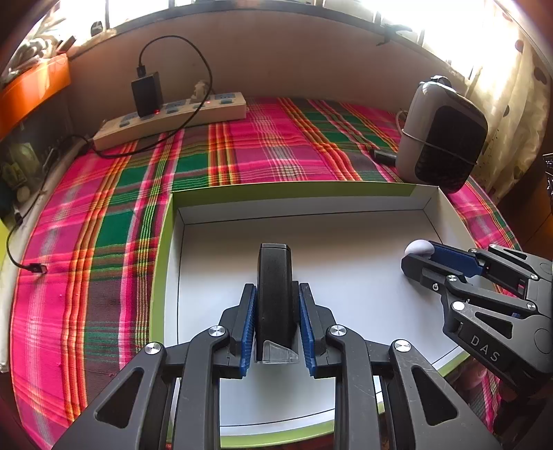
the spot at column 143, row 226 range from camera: 6 in.
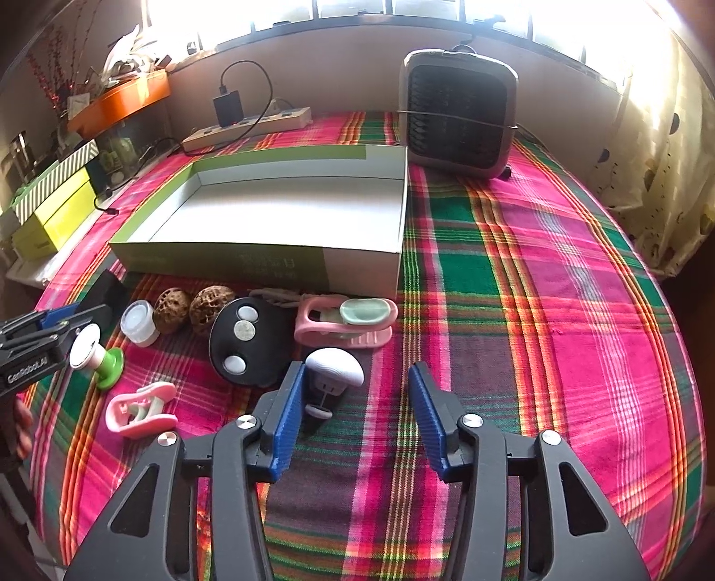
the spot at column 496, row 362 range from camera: 5 in.
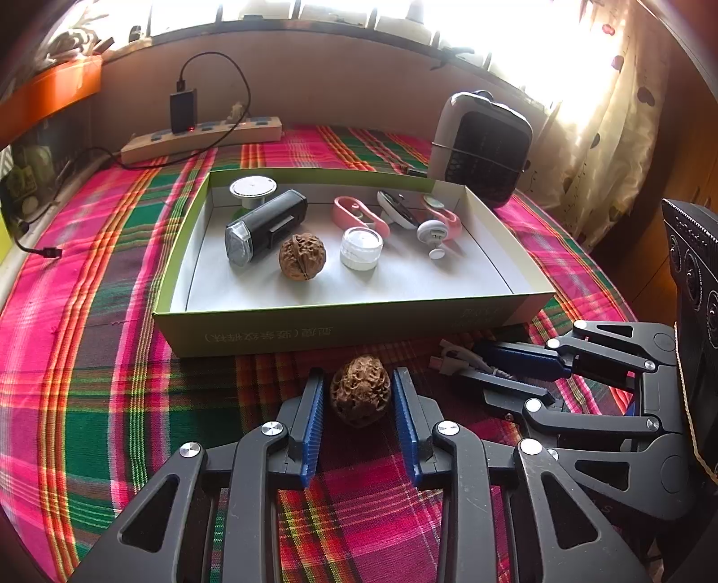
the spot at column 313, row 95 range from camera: 15 in.
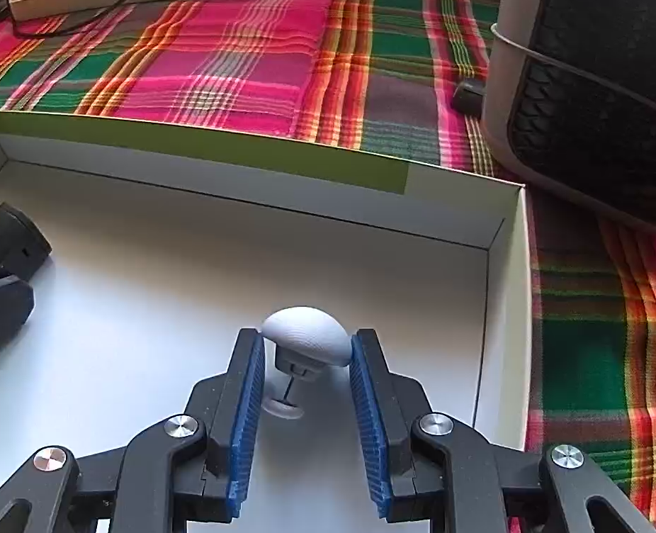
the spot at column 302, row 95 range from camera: 8 in.
